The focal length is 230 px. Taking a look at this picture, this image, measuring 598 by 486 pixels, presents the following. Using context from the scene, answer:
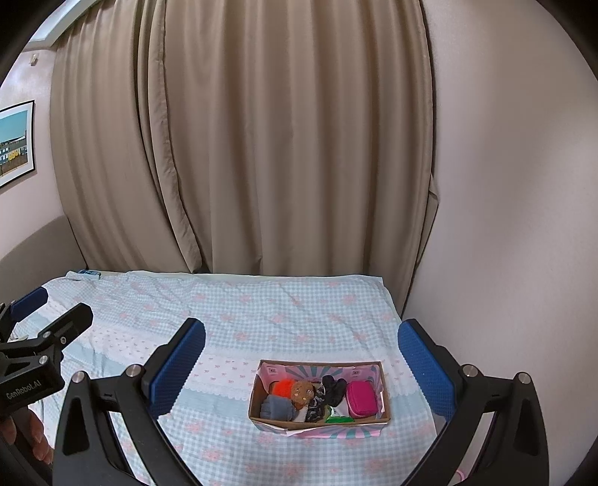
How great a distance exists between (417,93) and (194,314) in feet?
3.85

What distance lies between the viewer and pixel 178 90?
0.67 meters

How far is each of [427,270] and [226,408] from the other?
863 millimetres

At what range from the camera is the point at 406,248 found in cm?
94.2

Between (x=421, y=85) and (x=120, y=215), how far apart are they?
147.3cm

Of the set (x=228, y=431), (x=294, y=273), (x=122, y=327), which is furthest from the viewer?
(x=294, y=273)

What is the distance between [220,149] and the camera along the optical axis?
0.75m

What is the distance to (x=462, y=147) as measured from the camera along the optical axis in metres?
0.51

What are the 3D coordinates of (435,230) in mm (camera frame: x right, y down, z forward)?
(514, -91, 755)

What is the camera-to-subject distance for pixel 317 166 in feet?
2.59

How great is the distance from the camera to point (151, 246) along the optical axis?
3.245 ft

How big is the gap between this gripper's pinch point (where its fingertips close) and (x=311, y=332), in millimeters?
638

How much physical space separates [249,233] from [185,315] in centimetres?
45.1

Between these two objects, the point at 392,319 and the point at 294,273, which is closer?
the point at 392,319

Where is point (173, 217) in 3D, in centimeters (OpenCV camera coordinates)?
(-55.0, -16.5, 88.3)

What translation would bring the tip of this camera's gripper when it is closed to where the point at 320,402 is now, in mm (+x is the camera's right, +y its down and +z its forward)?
(49, 317, 339)

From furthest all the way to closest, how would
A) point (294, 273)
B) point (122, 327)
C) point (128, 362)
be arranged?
1. point (294, 273)
2. point (122, 327)
3. point (128, 362)

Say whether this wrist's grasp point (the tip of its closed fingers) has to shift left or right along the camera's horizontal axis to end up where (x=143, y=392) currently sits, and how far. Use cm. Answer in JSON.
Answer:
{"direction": "left", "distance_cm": 5.9}

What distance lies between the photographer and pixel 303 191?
0.86m

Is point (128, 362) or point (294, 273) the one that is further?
point (294, 273)

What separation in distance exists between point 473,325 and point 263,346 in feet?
2.12

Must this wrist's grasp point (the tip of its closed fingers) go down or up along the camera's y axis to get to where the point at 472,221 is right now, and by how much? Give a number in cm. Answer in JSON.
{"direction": "up", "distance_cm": 13.2}

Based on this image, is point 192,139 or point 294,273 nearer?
point 192,139

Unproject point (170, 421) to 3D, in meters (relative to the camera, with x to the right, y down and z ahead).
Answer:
(-0.357, 0.462, 0.435)

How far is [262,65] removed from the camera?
58.8 centimetres

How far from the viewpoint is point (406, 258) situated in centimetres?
94.9

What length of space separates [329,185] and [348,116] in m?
0.28
